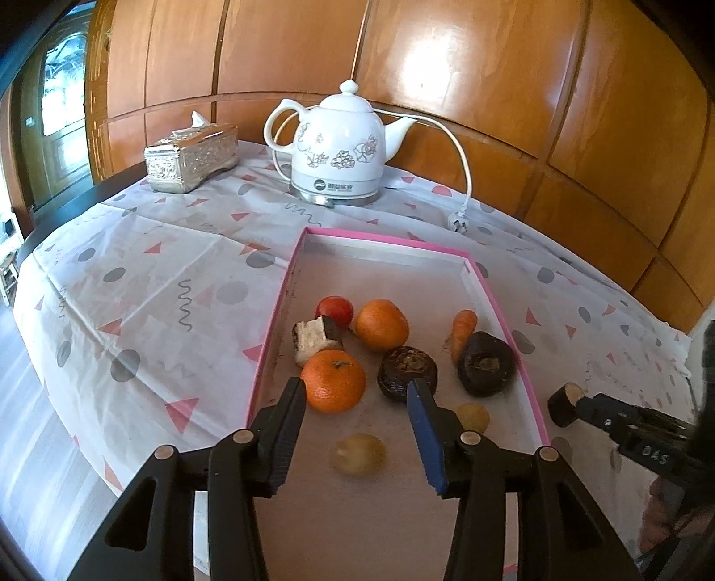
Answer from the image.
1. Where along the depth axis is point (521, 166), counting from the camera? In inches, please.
15.3 in
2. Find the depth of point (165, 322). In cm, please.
19.3 cm
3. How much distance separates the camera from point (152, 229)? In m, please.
0.290 m
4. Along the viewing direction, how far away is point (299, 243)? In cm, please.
25.5 cm
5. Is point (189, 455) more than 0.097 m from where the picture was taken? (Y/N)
N
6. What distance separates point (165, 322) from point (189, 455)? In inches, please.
6.8 in
